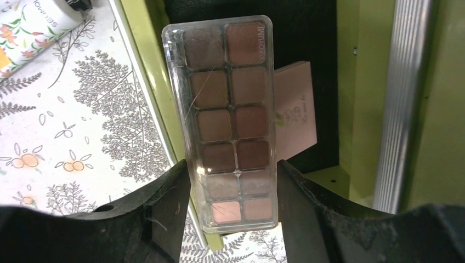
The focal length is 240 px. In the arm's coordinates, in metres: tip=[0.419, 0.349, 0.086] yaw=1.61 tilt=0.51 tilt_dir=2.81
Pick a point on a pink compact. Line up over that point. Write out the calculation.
Pink compact: pixel (296, 109)
Going straight down, the gripper lands at: (233, 163)
Error right in the image ≈ 0.059 m
Error up in the image ≈ 0.019 m
Image right, in the arm's axes = (cos(yaw), sin(yaw)) = (cos(1.61), sin(1.61)) = (-0.039, 0.999)
Image up, in the arm's axes = (-sin(yaw), cos(yaw)) = (-0.999, -0.039)
Move = error right × image right + error up × image up = 0.059 × (-0.039, 0.999) + 0.019 × (-0.999, -0.039) = (-0.021, 0.058) m
Target = tip + move = (0.419, 0.349) + (-0.021, 0.058) = (0.398, 0.407) m
Length of the move = √((-0.021)² + 0.058²) = 0.062 m
Lined up already (within 0.02 m)? 0.062 ≥ 0.02, so no
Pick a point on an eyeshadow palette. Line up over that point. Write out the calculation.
Eyeshadow palette: pixel (227, 123)
Going straight down, the gripper lands at: (233, 163)
Error right in the image ≈ -0.004 m
Error up in the image ≈ 0.029 m
Image right, in the arm's axes = (cos(yaw), sin(yaw)) = (cos(1.61), sin(1.61)) = (-0.039, 0.999)
Image up, in the arm's axes = (-sin(yaw), cos(yaw)) = (-0.999, -0.039)
Move = error right × image right + error up × image up = -0.004 × (-0.039, 0.999) + 0.029 × (-0.999, -0.039) = (-0.029, -0.005) m
Target = tip + move = (0.419, 0.349) + (-0.029, -0.005) = (0.390, 0.344) m
Length of the move = √((-0.029)² + (-0.005)²) = 0.029 m
Lined up already (within 0.02 m)? 0.029 ≥ 0.02, so no
